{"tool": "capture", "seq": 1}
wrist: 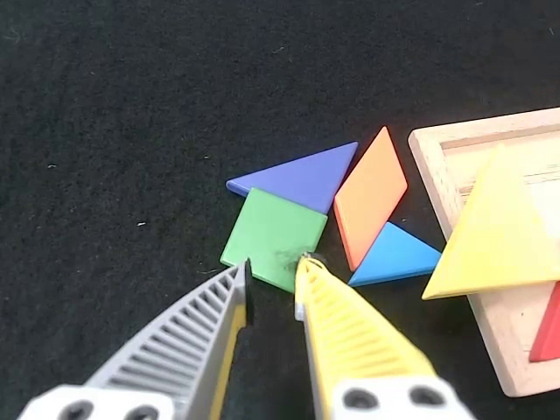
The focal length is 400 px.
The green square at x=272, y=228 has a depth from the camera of 16.1cm.
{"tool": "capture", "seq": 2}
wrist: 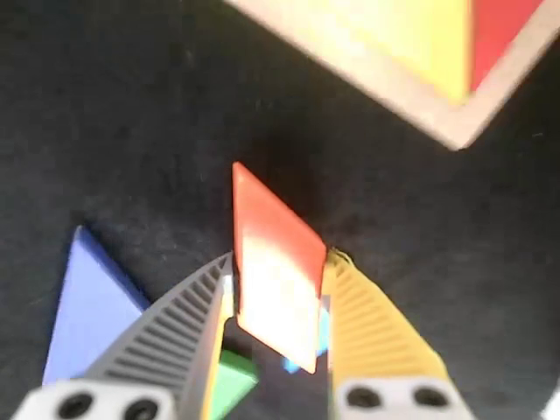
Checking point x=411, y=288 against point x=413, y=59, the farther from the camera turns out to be point x=411, y=288.
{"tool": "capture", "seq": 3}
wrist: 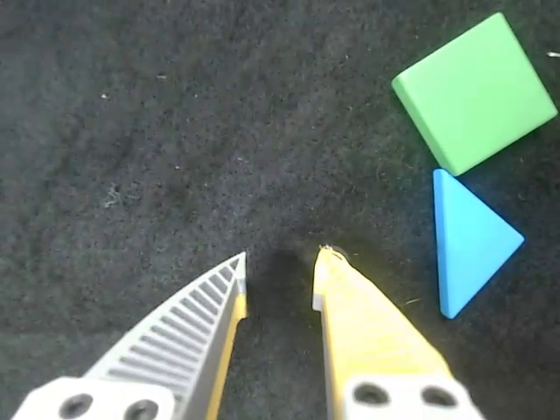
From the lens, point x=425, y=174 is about 12.7cm away.
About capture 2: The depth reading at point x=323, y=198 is 12.5cm.
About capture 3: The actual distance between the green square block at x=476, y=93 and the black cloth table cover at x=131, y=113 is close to 10.5cm.
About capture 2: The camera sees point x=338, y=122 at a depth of 11.4cm.
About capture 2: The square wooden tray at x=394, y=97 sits 11.0cm from the camera.
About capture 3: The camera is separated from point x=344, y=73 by 12.5cm.
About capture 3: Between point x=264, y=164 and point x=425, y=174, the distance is 5.2cm.
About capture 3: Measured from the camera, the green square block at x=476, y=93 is 11.5cm away.
